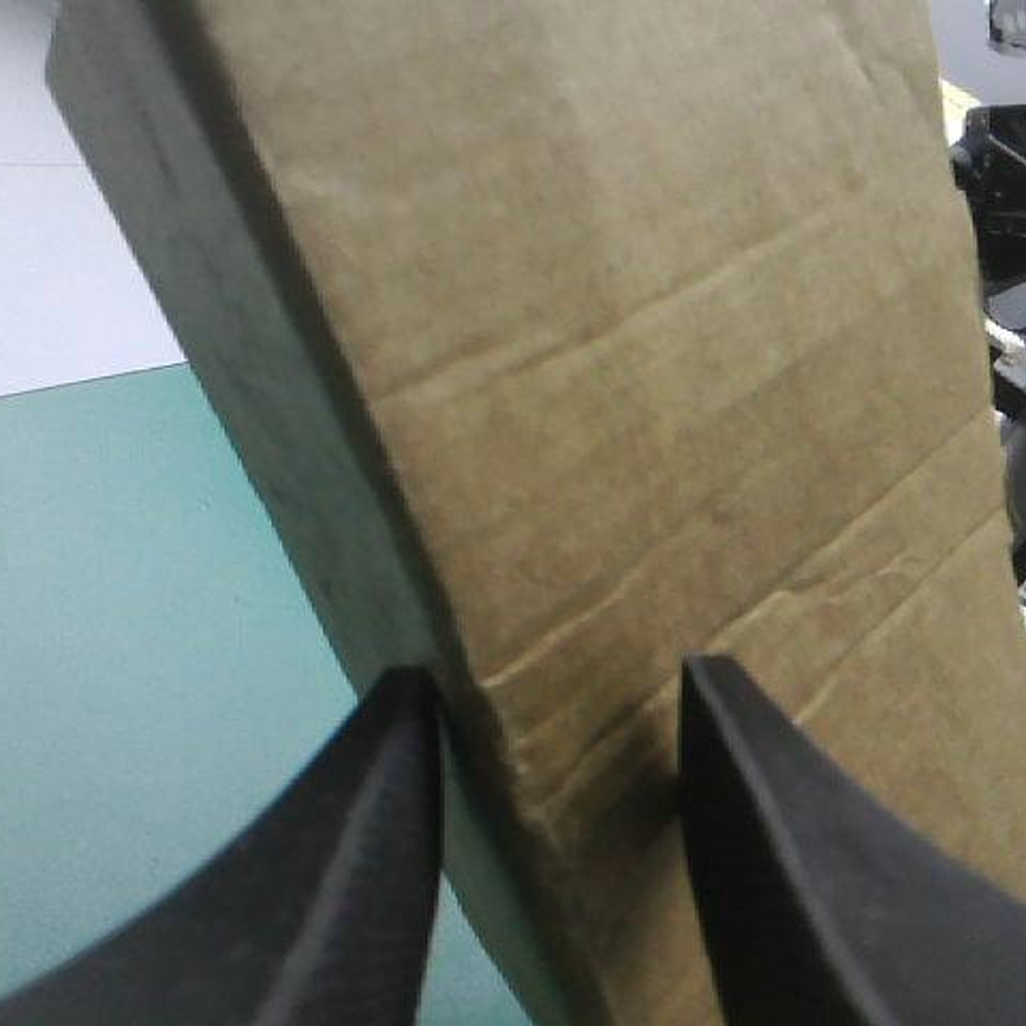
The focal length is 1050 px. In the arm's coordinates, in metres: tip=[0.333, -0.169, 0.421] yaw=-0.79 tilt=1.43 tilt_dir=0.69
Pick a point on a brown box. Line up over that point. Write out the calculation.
Brown box: at (571, 308)
Going straight down, the gripper lands at: (561, 737)
Gap right in the image ≈ -0.022 m
Gap up in the image ≈ 0.016 m
Image right, in the arm's axes = (cos(yaw), sin(yaw)) = (cos(-0.79), sin(-0.79)) = (0.704, -0.710)
Image up, in the arm's axes = (-sin(yaw), cos(yaw)) = (0.710, 0.704)
Move = gap right × image right + gap up × image up = -0.022 × (0.704, -0.710) + 0.016 × (0.710, 0.704) = (-0.004, 0.027) m
Target = tip + move = (0.333, -0.169) + (-0.004, 0.027) = (0.329, -0.142) m
Length of the move = √((-0.004)² + 0.027²) = 0.027 m
Lined up before moving (within 0.02 m)? 0.027 ≥ 0.02, so no
